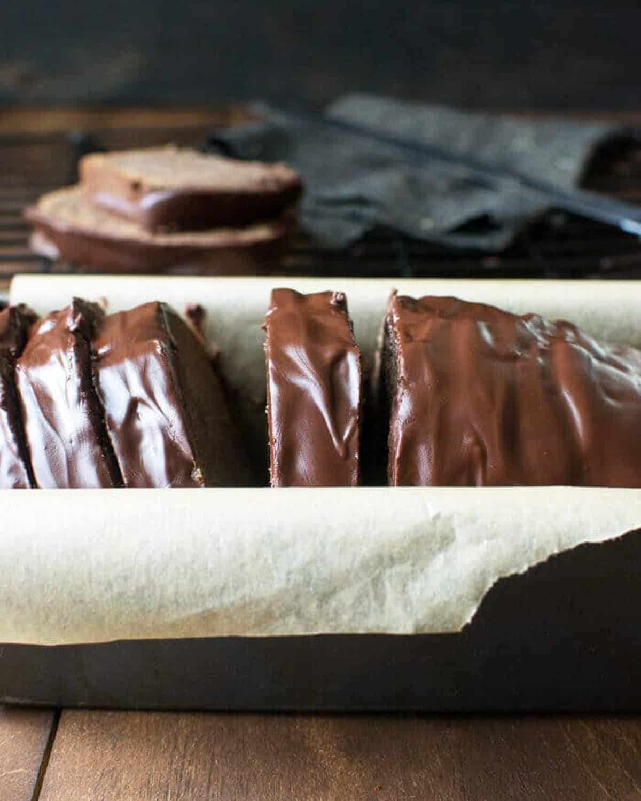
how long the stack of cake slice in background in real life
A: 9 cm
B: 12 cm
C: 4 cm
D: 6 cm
B
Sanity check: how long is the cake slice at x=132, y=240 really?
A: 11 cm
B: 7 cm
A
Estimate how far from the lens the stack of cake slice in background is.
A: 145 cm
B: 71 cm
B
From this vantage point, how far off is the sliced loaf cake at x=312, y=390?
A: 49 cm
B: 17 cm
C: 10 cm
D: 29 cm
A
